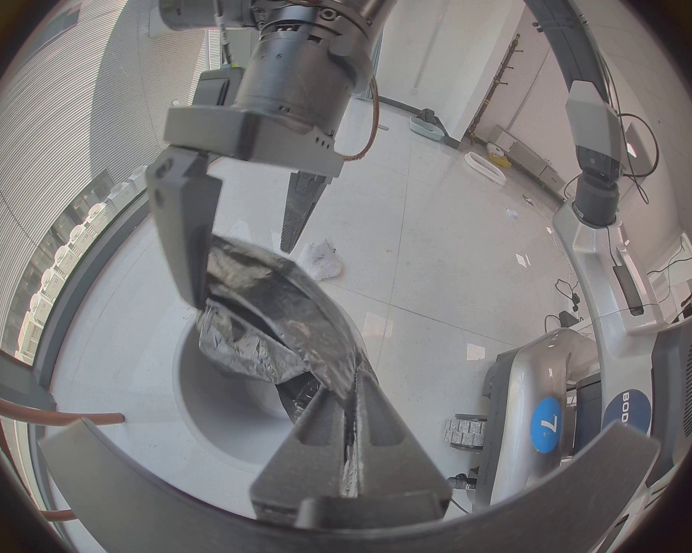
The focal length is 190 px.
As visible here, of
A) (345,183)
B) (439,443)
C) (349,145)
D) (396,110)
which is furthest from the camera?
(396,110)

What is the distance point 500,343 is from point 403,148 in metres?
1.370

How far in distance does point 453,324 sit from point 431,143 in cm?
182.3

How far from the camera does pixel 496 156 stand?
6.957ft

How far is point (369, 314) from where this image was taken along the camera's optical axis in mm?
508

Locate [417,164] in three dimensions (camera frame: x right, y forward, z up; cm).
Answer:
(46.6, 111.4, 72.9)

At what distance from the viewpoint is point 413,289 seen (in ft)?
1.900

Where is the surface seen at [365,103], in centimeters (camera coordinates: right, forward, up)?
(26.7, 201.8, 228.1)

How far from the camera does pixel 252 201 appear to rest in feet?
2.073

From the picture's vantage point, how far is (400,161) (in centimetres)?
107.5

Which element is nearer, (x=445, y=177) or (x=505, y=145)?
(x=445, y=177)

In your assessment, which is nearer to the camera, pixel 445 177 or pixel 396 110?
pixel 445 177

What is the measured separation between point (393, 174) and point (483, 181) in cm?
102.2

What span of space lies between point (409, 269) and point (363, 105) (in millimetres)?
2417

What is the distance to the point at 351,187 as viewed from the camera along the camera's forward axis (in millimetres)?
794

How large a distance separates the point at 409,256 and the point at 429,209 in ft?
1.184

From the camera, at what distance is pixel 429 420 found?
386mm

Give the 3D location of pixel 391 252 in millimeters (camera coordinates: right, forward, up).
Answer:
(153, 639, 80)

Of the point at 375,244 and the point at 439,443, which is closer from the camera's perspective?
the point at 439,443

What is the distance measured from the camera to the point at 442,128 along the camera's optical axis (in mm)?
1843

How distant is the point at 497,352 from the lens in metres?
0.509

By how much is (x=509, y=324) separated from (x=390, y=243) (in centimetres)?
54.4

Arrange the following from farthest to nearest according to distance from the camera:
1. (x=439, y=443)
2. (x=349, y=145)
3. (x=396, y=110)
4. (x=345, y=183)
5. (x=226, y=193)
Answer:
(x=396, y=110), (x=349, y=145), (x=345, y=183), (x=226, y=193), (x=439, y=443)
